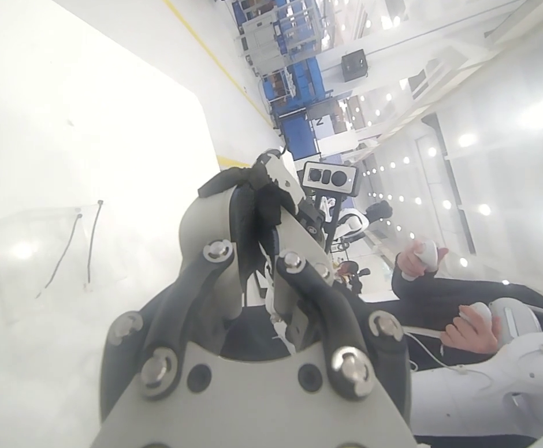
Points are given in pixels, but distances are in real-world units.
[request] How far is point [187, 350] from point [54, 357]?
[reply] Approximately 28 centimetres.
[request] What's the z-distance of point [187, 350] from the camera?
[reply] Approximately 7 centimetres.
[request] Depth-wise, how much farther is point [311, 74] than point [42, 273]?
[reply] Approximately 488 centimetres.
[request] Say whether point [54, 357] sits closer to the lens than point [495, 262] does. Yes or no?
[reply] Yes.
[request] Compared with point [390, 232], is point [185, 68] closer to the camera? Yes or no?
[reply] Yes.
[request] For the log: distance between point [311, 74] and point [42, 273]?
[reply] Approximately 596 centimetres.
